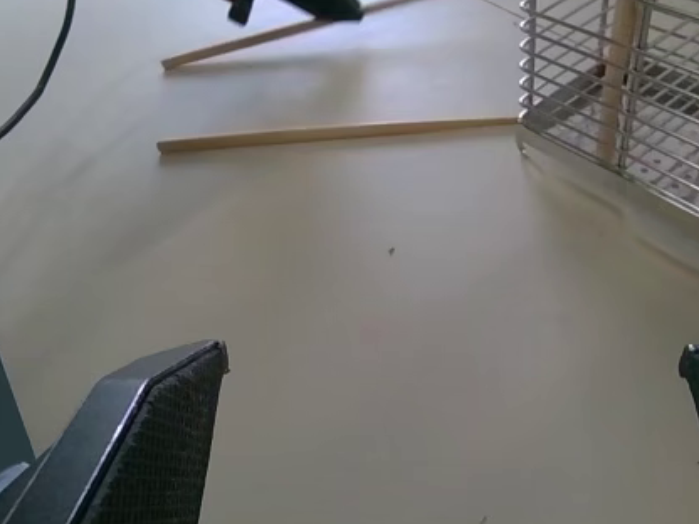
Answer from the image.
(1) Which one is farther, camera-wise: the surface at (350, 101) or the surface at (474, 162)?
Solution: surface at (350, 101)
